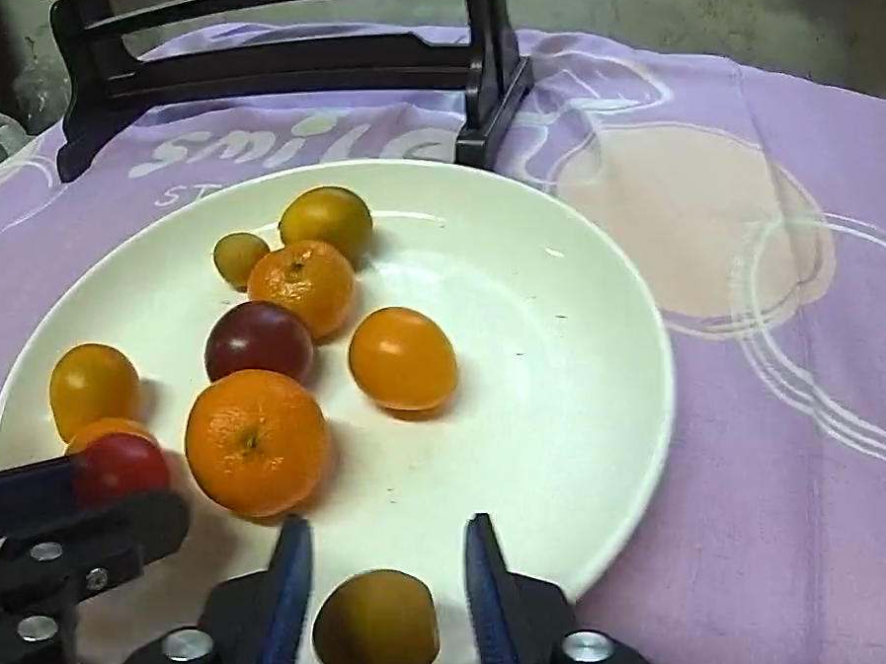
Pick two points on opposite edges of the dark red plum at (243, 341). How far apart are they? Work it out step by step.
Real size ≈ 3.8 cm
Endpoints: (206, 341), (311, 341)
Apparent size = 311 - 206 = 105 px
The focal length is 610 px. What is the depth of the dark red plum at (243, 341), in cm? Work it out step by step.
Depth = focal length × real size / apparent size = 610 × 3.8 / 105 = 22.1 cm
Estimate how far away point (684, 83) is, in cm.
34.9
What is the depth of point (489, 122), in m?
0.323
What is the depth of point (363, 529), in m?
0.189
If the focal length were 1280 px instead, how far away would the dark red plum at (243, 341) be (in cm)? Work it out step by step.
Depth = focal length × real size / apparent size = 1280 × 3.8 / 105 = 46.3 cm
